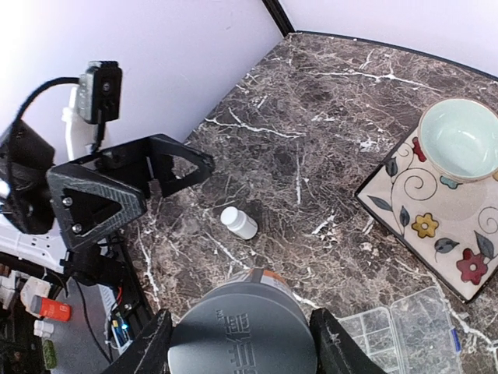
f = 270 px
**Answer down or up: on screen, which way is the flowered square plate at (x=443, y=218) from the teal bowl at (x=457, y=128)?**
down

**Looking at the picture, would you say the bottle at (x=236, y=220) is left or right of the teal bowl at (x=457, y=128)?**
left

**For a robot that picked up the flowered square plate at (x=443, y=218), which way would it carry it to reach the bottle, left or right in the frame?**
left

